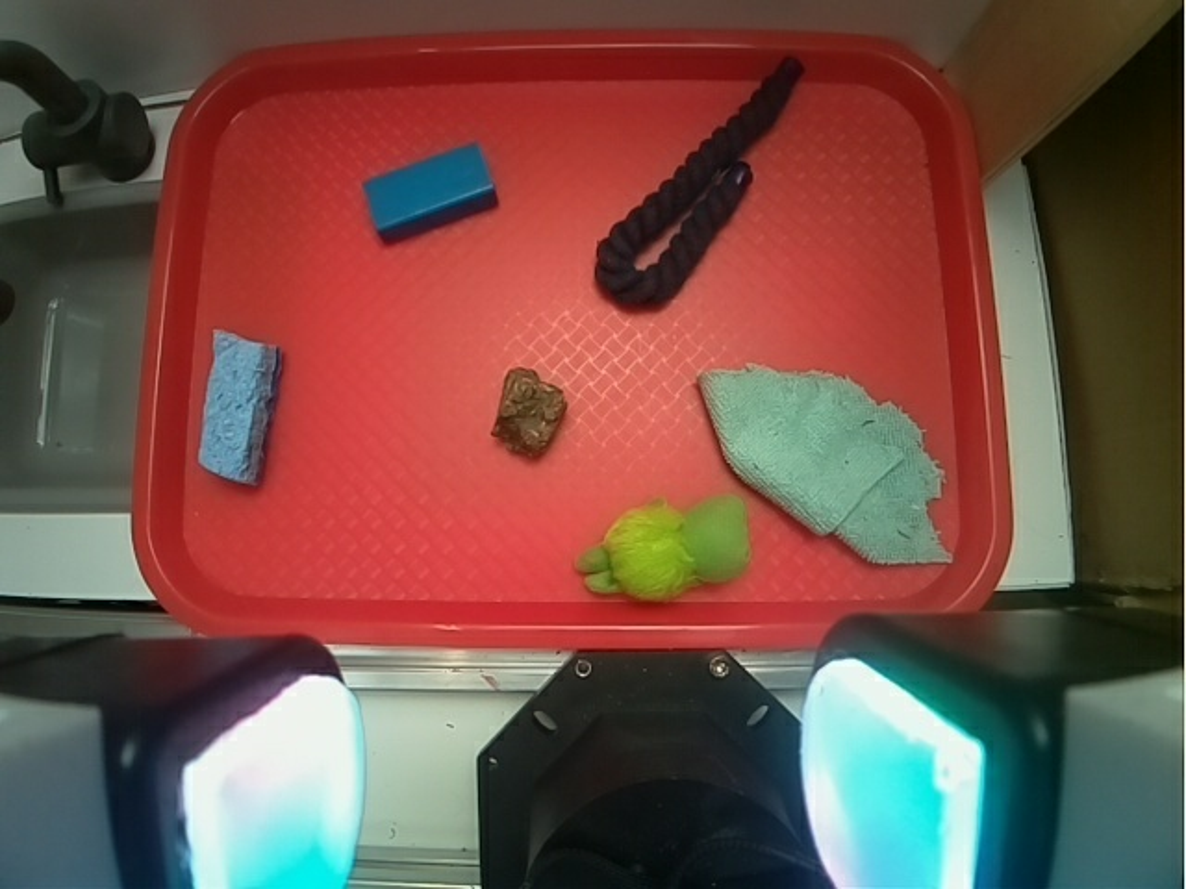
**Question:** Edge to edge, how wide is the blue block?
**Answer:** approximately 3.3 centimeters

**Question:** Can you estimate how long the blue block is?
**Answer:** approximately 6.3 centimeters

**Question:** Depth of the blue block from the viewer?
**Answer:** approximately 29.7 centimeters

